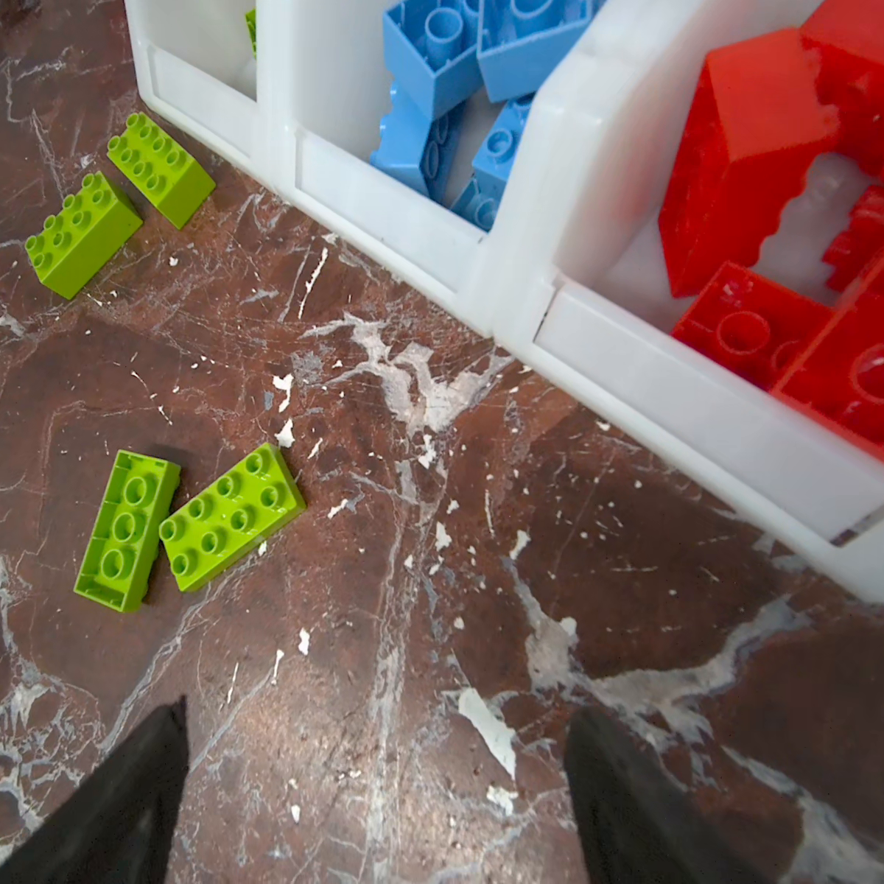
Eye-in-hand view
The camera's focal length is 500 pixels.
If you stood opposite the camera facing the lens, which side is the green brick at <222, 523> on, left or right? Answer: right
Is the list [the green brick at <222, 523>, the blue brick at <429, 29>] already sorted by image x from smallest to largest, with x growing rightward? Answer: yes
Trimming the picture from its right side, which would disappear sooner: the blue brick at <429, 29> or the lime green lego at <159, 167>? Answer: the blue brick
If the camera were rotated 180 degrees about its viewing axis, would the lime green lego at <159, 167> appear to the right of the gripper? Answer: yes
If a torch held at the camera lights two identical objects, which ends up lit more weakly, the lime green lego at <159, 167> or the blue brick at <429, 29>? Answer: the lime green lego
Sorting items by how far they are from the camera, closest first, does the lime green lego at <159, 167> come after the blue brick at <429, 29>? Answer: yes
